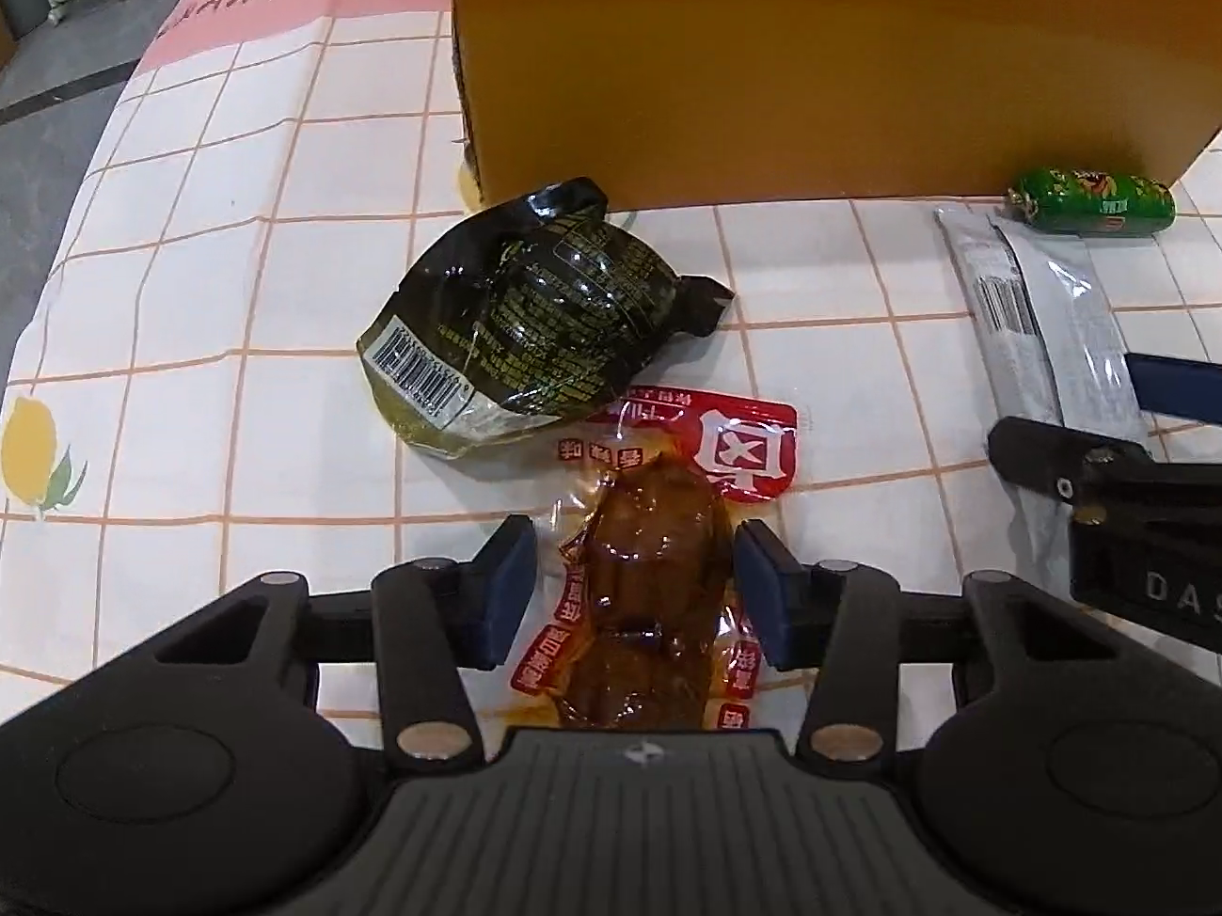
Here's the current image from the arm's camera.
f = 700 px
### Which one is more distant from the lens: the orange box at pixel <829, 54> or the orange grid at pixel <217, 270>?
The orange grid

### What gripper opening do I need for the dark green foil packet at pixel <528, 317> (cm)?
8.1 cm

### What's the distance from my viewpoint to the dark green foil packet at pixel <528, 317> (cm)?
16.9 cm

